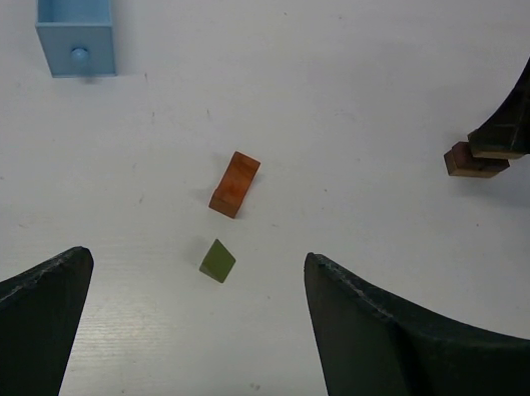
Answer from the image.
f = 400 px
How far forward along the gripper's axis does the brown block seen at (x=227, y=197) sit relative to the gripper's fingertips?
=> about 18.5cm
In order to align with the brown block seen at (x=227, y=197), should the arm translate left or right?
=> right
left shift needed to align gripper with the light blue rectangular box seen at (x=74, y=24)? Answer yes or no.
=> yes
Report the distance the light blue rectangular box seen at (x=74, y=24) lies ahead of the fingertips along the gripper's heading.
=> about 30.5cm
